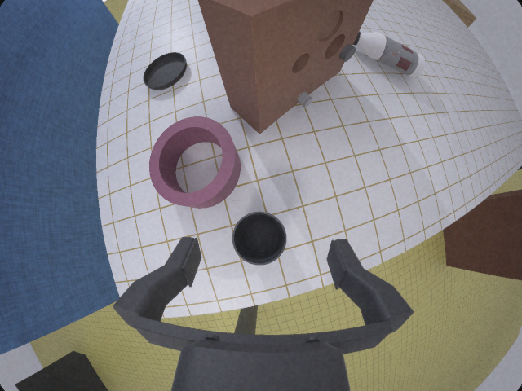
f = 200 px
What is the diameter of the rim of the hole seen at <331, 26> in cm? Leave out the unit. 4.1
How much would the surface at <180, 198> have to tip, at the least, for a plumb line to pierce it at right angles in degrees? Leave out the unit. 0
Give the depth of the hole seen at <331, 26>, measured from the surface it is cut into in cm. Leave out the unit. 0.4
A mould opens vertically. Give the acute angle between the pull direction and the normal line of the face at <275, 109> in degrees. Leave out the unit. 90
